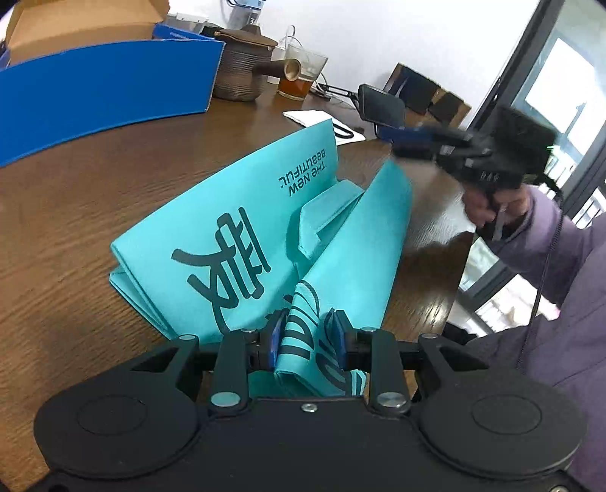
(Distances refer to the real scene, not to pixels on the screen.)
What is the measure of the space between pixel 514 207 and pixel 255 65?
1.316 feet

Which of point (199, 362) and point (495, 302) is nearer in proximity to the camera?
point (199, 362)

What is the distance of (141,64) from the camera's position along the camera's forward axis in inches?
8.01

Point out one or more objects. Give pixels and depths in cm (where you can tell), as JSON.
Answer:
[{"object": "brown teapot", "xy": [246, 64], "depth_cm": 35.2}, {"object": "teal shopping bag", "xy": [235, 226]}, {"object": "wooden table", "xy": [76, 211], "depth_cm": 16.8}, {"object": "blue cardboard box", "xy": [102, 94], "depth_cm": 19.5}]

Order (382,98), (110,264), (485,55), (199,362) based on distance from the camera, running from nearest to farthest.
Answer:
(199,362), (110,264), (382,98), (485,55)

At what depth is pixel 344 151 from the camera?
1.395ft

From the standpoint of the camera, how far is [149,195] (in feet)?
0.691

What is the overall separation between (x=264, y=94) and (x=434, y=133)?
0.385m

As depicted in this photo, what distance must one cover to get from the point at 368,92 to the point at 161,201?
458 mm

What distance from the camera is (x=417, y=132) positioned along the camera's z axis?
0.225m

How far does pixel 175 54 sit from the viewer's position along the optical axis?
8.82 inches

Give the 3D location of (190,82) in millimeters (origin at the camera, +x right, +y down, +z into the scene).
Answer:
(-136, -197, 268)

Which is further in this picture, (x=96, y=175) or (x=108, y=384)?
(x=96, y=175)

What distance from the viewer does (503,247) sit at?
0.944 feet

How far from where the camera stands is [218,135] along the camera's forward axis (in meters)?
0.318

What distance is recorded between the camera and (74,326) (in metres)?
0.120

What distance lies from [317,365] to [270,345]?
0.031m

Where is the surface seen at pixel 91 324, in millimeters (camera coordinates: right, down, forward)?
(-126, 44, 126)
